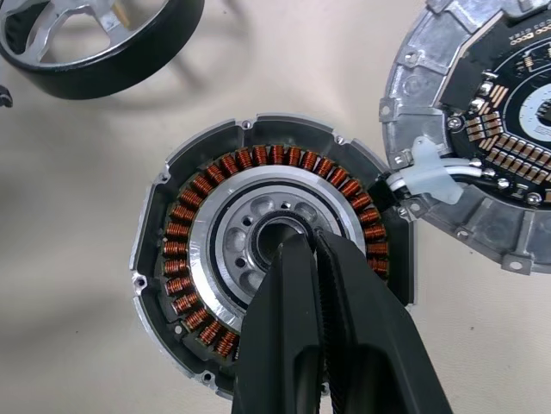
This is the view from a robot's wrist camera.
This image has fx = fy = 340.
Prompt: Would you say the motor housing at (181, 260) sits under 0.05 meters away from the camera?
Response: No

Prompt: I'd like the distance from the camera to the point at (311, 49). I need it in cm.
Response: 16.4 centimeters or so.

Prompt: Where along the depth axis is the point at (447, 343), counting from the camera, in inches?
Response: About 5.2 inches.

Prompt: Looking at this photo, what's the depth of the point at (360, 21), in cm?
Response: Around 17.2 centimeters.

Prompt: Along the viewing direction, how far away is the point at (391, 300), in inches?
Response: 2.7 inches.

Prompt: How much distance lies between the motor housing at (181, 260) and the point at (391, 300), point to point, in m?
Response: Just about 0.067 meters.

